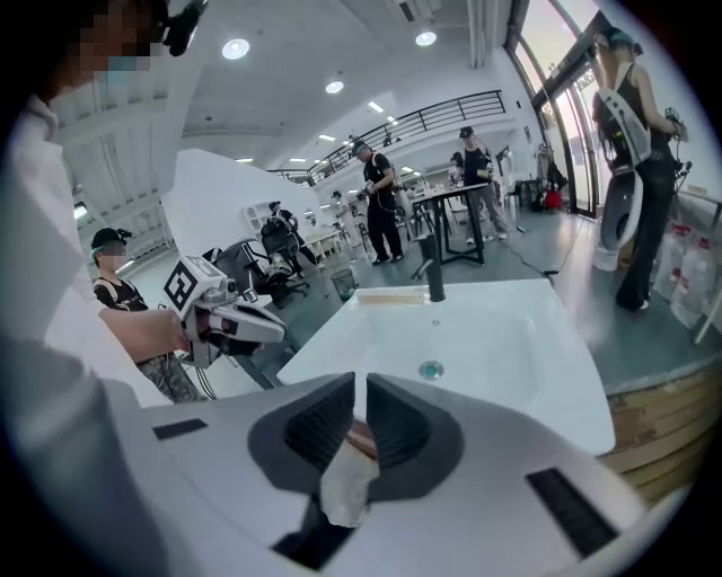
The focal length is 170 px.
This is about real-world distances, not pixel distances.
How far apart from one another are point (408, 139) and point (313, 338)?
5965mm

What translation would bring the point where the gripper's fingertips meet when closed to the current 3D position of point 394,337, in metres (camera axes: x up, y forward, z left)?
(-0.065, 0.288, -0.080)

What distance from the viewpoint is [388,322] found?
445 mm

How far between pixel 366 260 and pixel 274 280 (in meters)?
1.505

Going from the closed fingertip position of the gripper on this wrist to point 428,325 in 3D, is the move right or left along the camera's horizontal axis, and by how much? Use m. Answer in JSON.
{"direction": "right", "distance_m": 0.162}

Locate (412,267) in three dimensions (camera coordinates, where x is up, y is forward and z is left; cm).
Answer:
(25.2, 203.1, -59.6)

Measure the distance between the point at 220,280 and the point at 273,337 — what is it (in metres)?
0.125

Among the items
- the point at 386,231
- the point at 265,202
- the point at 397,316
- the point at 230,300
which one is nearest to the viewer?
the point at 230,300

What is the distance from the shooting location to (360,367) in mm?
342

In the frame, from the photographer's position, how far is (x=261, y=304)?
0.993m

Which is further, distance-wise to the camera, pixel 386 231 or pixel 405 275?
pixel 386 231

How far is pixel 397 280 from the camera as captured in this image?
184.0 centimetres

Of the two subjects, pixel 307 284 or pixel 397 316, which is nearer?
pixel 397 316

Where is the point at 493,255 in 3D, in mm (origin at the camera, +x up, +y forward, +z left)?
(376, 1648, -1475)

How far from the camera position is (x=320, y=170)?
15.627ft

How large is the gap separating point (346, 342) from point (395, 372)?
0.158 metres

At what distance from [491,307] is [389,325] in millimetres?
255

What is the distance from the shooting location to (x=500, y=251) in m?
1.671

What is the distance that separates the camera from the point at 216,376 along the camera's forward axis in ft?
5.376

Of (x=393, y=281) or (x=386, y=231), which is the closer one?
(x=393, y=281)

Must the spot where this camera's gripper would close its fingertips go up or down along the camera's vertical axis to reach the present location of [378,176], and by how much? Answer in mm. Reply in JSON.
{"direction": "up", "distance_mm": 1429}

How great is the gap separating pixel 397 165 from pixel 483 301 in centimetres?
582.7

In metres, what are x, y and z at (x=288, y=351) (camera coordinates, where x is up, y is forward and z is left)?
(-0.461, 1.150, 0.551)

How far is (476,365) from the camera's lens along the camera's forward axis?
0.257 meters

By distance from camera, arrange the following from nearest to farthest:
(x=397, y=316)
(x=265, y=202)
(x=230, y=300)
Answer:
(x=230, y=300) → (x=397, y=316) → (x=265, y=202)

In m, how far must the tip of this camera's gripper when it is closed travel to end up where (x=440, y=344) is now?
0.291

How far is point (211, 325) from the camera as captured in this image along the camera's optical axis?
6.97 inches
